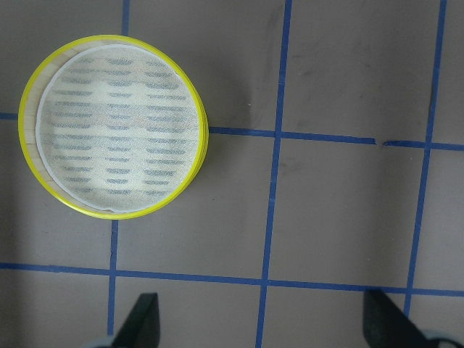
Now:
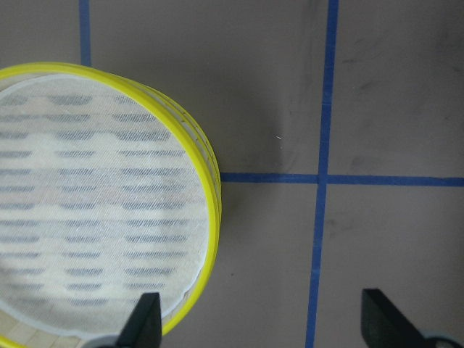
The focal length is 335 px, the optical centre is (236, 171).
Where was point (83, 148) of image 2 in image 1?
[125, 91]
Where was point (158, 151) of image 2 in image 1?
[170, 95]
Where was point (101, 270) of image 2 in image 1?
[129, 170]
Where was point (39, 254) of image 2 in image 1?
[90, 157]
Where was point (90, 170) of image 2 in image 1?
[128, 105]
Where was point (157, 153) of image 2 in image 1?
[170, 97]
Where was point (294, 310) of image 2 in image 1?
[256, 229]
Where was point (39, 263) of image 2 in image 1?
[89, 164]
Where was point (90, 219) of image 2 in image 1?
[125, 136]
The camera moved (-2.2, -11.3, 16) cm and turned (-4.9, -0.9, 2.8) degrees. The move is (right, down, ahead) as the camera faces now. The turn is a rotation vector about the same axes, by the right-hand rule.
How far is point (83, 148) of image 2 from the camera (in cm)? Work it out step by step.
In image 1: (125, 91)
Lens distortion: small
With the camera's turn undone = (125, 91) rotated by (4.9, 0.9, -2.8) degrees = (124, 66)
Shift in y = 66 − 148 = -82 px
Pixels from centre = 66 − 171 = -105 px
Depth = (focal length × move down − pixels from centre × move ahead) ÷ shift = (335 × (-11.3) − (-105) × 16) ÷ (-82) = (-3785.5 − (-1680)) ÷ (-82) = -2105.5 ÷ (-82) = 25.7 cm
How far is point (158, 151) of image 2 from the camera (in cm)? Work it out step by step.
In image 1: (170, 95)
Lens distortion: small
With the camera's turn undone = (170, 95) rotated by (4.9, 0.9, -2.8) degrees = (170, 68)
Shift in y = 68 − 151 = -83 px
Pixels from centre = 68 − 171 = -103 px
Depth = (focal length × move down − pixels from centre × move ahead) ÷ shift = (335 × (-11.3) − (-103) × 16) ÷ (-83) = (-3785.5 − (-1648)) ÷ (-83) = -2137.5 ÷ (-83) = 25.8 cm
